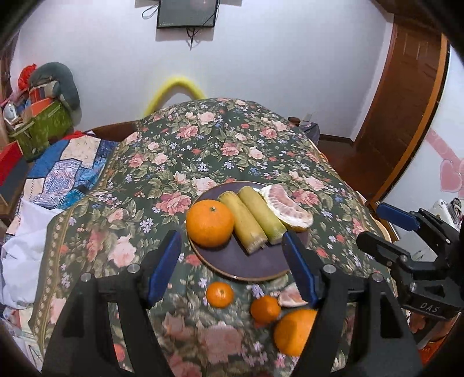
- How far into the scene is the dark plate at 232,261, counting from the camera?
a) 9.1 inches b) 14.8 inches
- a
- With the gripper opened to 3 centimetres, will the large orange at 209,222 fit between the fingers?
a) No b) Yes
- a
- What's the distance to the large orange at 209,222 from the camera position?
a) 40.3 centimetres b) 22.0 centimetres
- b
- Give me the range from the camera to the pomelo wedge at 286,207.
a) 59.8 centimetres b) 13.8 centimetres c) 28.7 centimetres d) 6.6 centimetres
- c
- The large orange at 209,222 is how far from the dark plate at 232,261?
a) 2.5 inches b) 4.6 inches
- a
